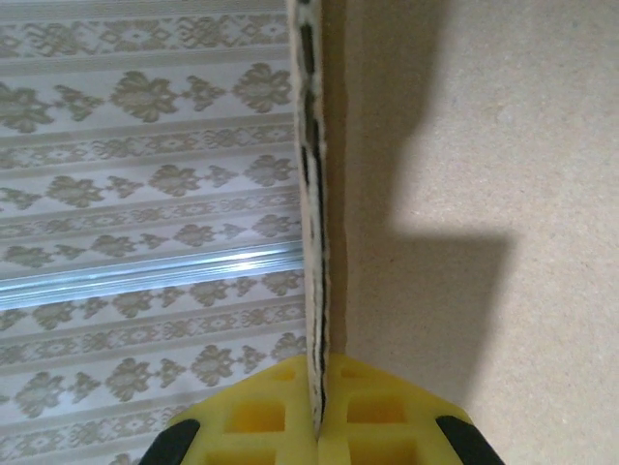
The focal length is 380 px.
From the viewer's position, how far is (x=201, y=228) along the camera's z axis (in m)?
0.645

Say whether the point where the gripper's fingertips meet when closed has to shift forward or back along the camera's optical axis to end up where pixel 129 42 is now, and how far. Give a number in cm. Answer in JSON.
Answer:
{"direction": "forward", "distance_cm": 27.5}

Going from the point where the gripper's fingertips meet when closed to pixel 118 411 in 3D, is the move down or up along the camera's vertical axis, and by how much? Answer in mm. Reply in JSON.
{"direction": "down", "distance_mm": 245}

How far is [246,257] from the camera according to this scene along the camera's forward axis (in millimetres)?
717

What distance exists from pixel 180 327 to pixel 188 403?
12.7 cm

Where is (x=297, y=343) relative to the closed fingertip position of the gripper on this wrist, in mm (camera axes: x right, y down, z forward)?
(-27, 158, 565)

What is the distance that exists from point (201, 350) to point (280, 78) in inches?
18.07

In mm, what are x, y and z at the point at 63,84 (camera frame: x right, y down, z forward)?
(-261, -154, 391)

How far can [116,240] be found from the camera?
0.628 metres

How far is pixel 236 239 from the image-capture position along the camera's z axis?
693 millimetres

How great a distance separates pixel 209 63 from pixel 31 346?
57.1cm

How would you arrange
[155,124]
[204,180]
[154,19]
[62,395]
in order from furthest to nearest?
[62,395]
[204,180]
[155,124]
[154,19]

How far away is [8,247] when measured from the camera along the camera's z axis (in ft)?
1.929

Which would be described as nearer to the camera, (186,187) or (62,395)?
(186,187)

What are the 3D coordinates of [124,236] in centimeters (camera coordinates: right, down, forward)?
(-31.3, 0.8, 62.4)

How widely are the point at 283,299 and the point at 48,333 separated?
409mm

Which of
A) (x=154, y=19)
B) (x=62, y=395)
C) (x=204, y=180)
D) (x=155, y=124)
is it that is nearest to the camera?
(x=154, y=19)

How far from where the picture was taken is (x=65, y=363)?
0.620 meters

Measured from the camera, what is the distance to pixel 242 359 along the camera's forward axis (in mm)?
639

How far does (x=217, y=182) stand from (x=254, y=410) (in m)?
0.517

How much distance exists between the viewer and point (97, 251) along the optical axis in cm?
64.2

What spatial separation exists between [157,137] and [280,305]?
1.196 ft

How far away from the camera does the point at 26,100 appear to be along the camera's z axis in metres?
0.397

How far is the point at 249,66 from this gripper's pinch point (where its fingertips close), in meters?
0.394

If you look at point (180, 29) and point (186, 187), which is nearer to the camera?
point (180, 29)

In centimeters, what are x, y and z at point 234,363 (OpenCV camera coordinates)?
(-13.1, 22.1, 63.5)

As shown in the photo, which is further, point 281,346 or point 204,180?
point 281,346
